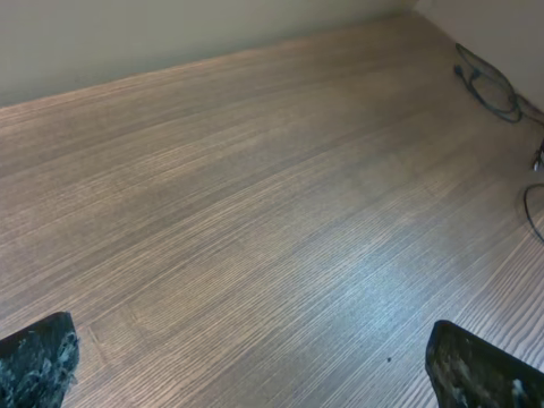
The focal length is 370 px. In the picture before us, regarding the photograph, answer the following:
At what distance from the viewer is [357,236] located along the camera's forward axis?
18.51 inches

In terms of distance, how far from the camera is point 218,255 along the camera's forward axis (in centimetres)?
39.6

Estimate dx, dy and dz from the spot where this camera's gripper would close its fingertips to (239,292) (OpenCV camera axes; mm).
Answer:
(-29, 58, 286)

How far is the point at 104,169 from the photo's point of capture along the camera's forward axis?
41.1 cm

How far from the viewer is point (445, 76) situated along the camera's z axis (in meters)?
0.78

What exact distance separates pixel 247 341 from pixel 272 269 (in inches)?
3.32

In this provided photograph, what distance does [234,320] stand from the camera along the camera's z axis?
36.3 cm

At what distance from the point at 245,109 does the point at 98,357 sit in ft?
1.22

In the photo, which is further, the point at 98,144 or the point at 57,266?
the point at 98,144

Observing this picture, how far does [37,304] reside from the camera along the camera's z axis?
31.5 centimetres

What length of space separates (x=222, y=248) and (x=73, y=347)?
31.0 centimetres

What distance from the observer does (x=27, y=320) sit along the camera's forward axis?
30.6 cm

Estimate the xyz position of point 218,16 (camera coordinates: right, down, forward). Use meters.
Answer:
(-0.081, -0.282, 0.548)

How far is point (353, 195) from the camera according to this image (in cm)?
50.7

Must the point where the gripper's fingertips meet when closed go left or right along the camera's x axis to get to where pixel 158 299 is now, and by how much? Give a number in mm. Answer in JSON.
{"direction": "left", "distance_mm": 106}

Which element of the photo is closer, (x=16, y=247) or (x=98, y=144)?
(x=16, y=247)

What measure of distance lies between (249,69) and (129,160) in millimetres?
268

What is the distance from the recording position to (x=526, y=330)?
18.54 inches

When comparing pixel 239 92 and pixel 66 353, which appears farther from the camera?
pixel 239 92

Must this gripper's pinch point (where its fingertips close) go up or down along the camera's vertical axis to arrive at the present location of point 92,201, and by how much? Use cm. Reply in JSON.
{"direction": "up", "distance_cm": 3.7}

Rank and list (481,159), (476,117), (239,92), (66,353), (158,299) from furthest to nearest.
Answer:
(476,117) → (481,159) → (239,92) → (158,299) → (66,353)

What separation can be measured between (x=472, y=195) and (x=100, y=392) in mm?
567

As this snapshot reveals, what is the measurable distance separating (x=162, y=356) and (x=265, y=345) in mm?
98

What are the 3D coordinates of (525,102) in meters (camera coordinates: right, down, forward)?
(0.558, -0.224, 0.827)

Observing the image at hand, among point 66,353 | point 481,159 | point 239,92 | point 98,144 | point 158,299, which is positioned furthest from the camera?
point 481,159

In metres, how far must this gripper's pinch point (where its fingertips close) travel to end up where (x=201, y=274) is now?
0.29

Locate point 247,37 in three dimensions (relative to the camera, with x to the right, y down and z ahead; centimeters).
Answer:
(-4.2, -28.4, 62.6)
